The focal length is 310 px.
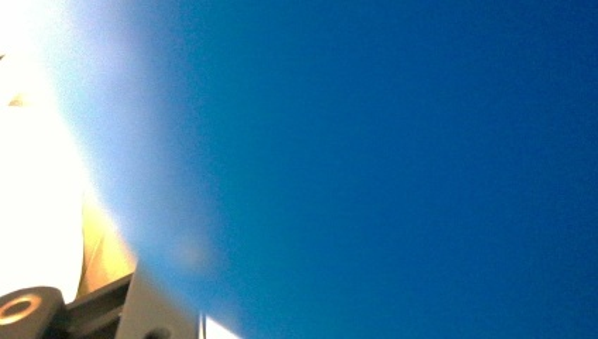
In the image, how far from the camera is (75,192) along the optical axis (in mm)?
405

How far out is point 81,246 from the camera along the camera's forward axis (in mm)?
376

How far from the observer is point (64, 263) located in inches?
13.99

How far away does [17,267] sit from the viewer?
1.044 feet

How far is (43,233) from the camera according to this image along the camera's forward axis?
35.7 centimetres

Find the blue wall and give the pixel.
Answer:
(387,157)
